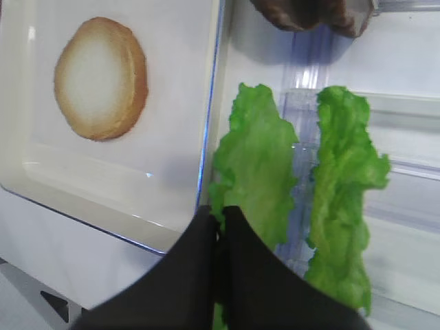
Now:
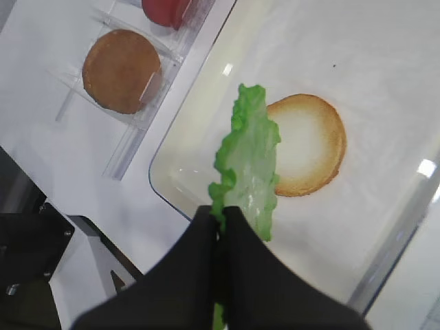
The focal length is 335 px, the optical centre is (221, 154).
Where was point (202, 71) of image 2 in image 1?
[3, 45]
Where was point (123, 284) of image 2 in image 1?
[61, 300]
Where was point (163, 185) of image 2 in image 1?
[16, 182]
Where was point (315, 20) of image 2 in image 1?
out of view
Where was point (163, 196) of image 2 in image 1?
[13, 191]
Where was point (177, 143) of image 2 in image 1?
[14, 132]
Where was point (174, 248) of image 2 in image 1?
on the gripper
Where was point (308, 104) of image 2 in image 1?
[94, 29]
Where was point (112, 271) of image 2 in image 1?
[42, 291]
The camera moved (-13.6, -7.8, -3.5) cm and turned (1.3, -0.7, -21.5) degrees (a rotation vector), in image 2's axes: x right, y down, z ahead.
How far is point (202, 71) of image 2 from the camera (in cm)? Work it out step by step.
Match in image 1: (3, 45)
Lens distortion: small
Without the rotation = (3, 45) rotated by (-1.3, 0.7, 21.5) degrees = (63, -16)
Parallax in x = 63 − 202 = -139 px
Pixels from centre = 63 − 221 = -158 px
Depth = (focal length × move right − pixels from centre × move ahead) ÷ parallax = (335 × (-13.6) − (-158) × (-3.5)) ÷ (-139) = (-4556 − 553) ÷ (-139) = -5109 ÷ (-139) = 36.8 cm
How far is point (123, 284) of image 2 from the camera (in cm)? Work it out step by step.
Match in image 1: (61, 300)
Lens distortion: small
Without the rotation = (61, 300) rotated by (-1.3, 0.7, 21.5) degrees = (21, 239)
Parallax in x = 21 − 123 = -102 px
Pixels from centre = 21 − 221 = -200 px
Depth = (focal length × move right − pixels from centre × move ahead) ÷ parallax = (335 × (-13.6) − (-200) × (-3.5)) ÷ (-102) = (-4556 − 700) ÷ (-102) = -5256 ÷ (-102) = 51.5 cm
